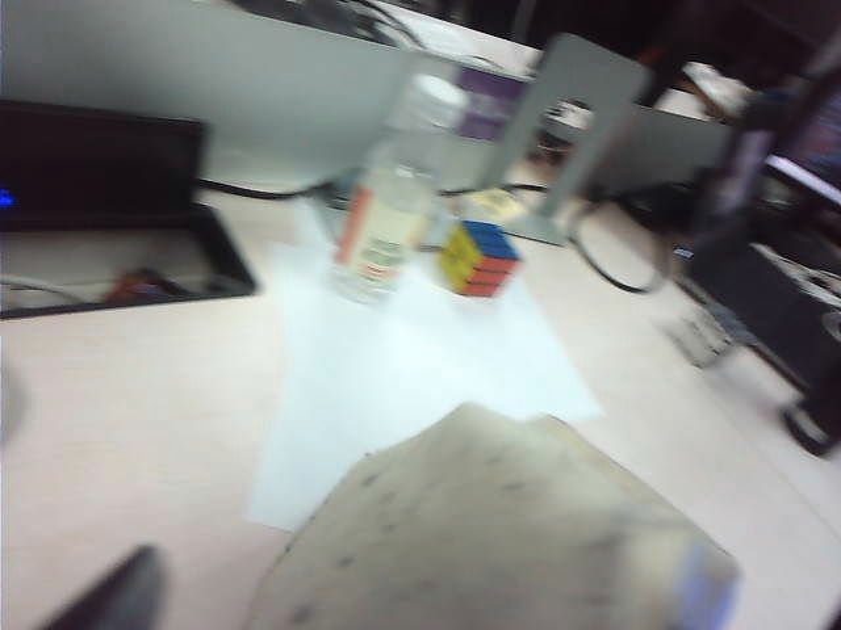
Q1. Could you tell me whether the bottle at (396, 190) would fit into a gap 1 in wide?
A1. no

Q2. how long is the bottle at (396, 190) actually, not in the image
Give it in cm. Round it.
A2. 20 cm, roughly.

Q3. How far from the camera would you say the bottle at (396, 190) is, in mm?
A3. That's 480 mm.

